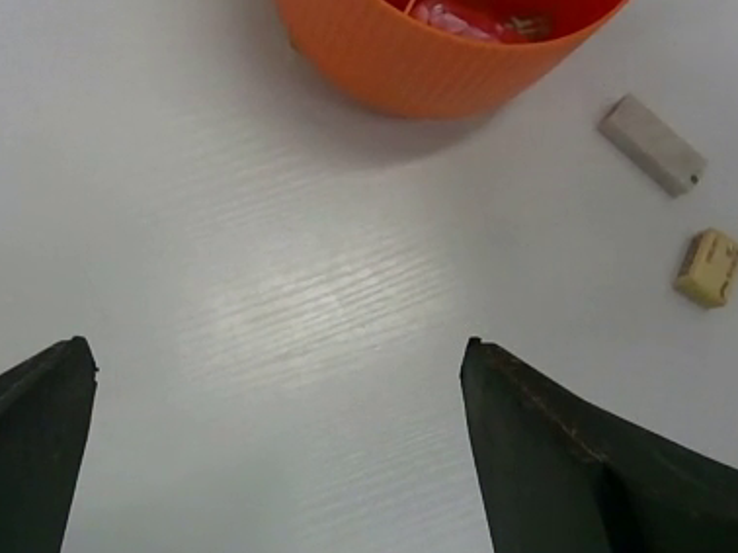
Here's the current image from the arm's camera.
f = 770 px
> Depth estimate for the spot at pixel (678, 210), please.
Estimated at 39.2 centimetres.
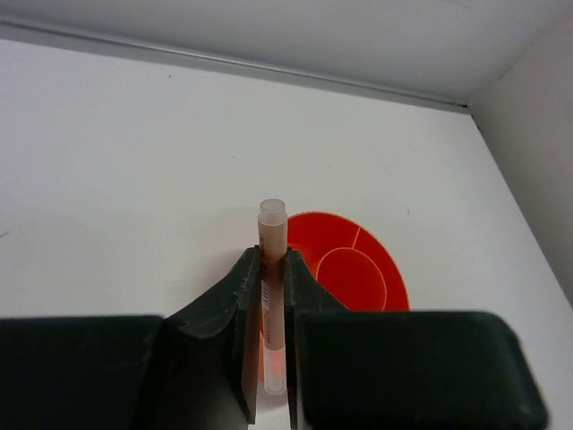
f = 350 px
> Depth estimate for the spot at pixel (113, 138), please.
Estimated at 37.3 centimetres.
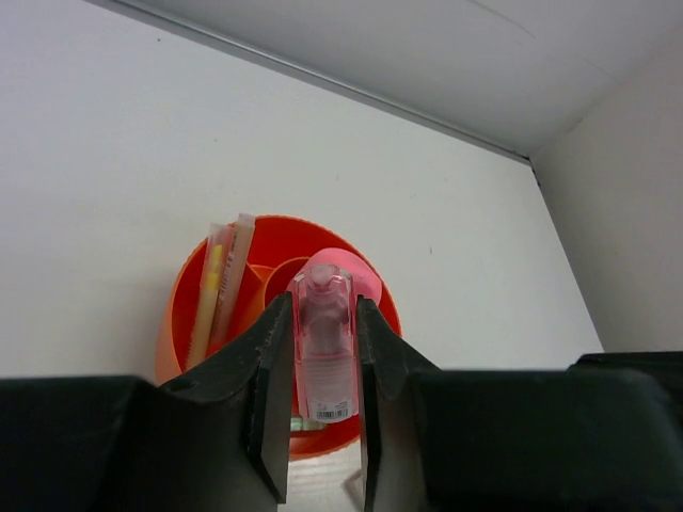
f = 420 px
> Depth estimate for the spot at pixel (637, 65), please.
Estimated at 63.5 centimetres.
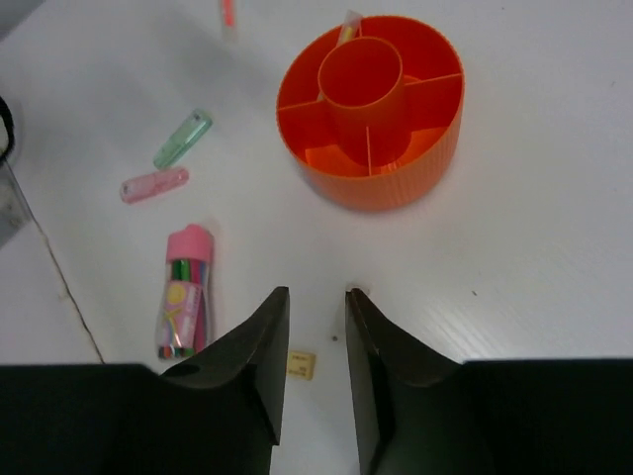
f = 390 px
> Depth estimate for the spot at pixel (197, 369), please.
Estimated at 7.5 centimetres.
